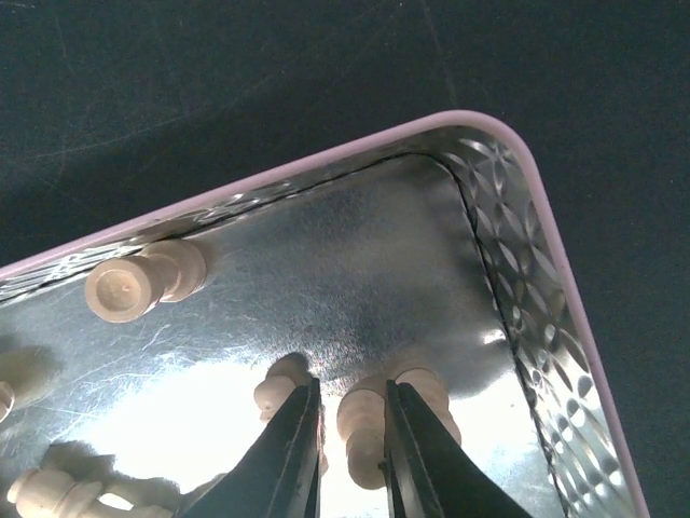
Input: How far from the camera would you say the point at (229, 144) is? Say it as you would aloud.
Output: One hundred sixteen millimetres.
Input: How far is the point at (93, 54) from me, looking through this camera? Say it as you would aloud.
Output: One hundred thirteen millimetres.
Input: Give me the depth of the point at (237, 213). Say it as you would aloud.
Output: One hundred fourteen millimetres.
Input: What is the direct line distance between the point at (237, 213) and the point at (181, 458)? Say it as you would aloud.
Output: Seventy-three millimetres.
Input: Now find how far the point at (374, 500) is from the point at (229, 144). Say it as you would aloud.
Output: One hundred eleven millimetres.
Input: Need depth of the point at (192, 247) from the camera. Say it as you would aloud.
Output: One hundred thirteen millimetres.
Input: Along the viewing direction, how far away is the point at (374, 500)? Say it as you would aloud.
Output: One hundred twenty-four millimetres.
